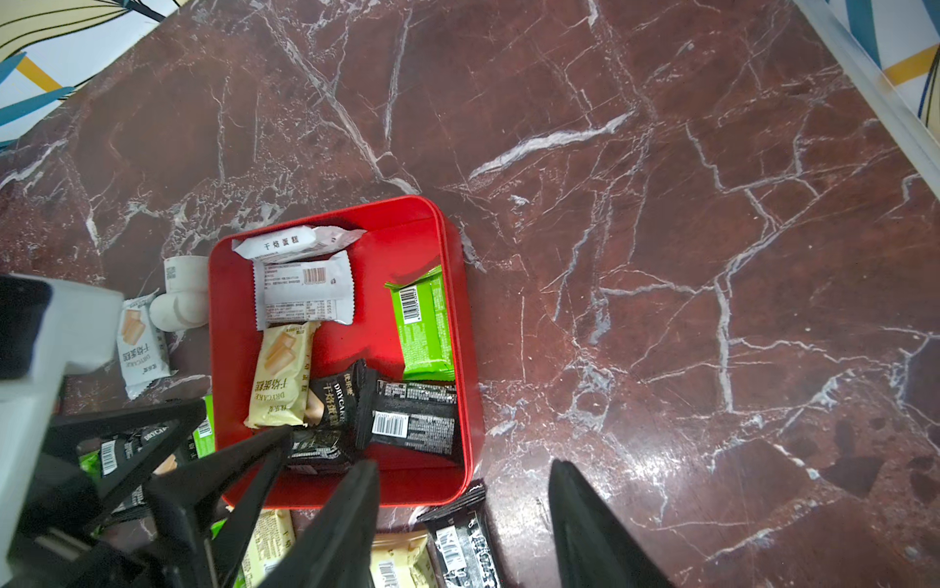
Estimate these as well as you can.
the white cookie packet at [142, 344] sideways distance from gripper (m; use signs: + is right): -0.309
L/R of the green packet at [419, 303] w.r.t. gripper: left
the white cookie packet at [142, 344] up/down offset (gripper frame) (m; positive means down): 0.097
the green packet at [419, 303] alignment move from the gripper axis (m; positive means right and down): (-0.035, 0.035)
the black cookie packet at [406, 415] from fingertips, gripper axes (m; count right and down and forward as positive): (-0.043, 0.100, 0.118)
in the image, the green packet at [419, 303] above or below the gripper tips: above
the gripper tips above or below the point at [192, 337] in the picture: below
